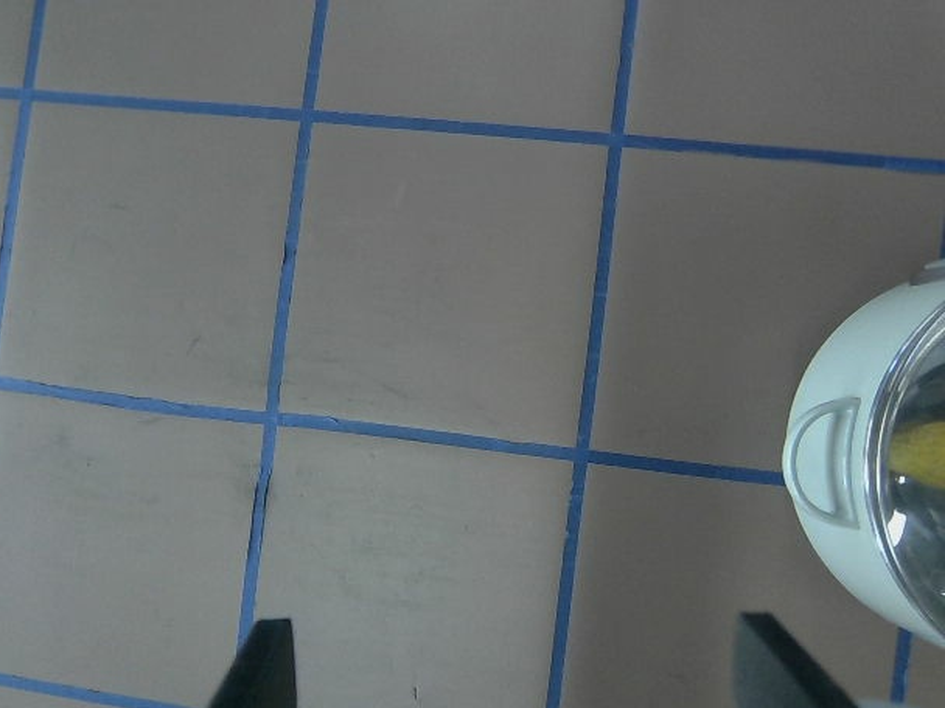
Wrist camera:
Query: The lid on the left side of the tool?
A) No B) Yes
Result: A) No
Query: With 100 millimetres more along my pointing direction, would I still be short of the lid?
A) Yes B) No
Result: A) Yes
